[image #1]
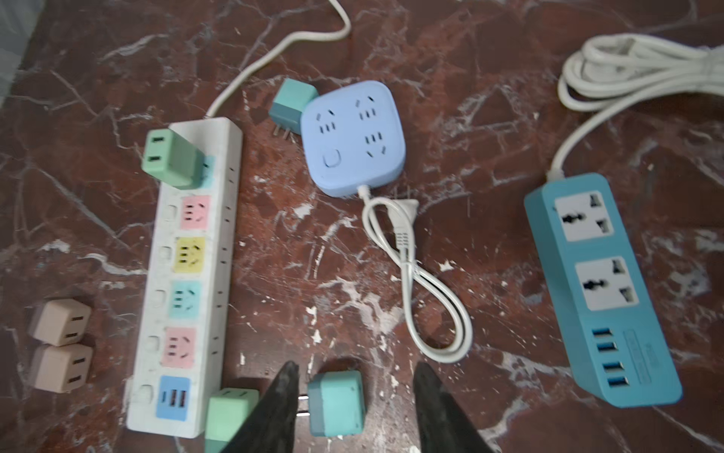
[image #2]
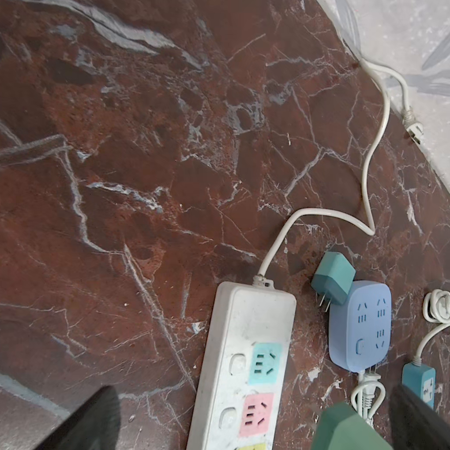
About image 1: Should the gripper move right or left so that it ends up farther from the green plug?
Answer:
Right.
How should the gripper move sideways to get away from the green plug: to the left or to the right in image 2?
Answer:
Left.
